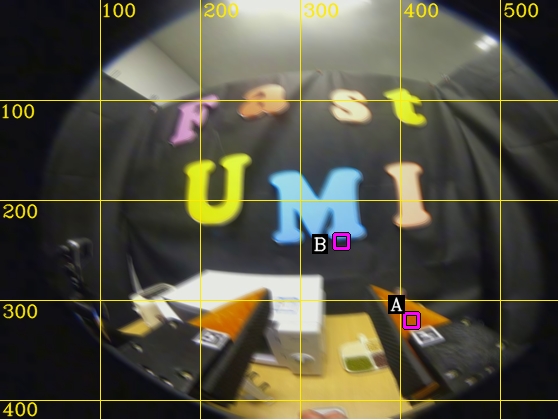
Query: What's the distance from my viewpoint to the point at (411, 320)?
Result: 6.6 cm.
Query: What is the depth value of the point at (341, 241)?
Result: 64.2 cm.
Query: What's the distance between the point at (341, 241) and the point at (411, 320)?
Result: 59.9 cm.
